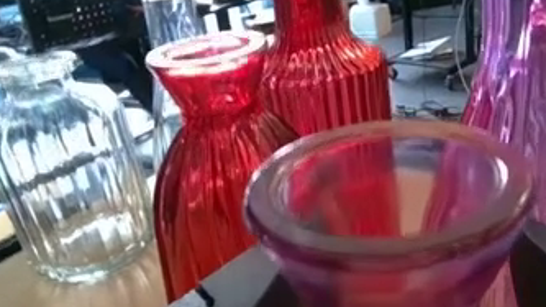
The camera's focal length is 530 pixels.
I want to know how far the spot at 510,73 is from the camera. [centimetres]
The spot at 510,73 sits about 11.4 cm away.
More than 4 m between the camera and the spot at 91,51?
no
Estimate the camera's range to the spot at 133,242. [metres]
Somewhere near 0.270 m.
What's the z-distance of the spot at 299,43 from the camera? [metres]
0.209 m.
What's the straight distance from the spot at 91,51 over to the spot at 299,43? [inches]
About 87.7 in, straight-line.
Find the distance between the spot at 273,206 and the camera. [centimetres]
It's roughly 7.7 cm from the lens.
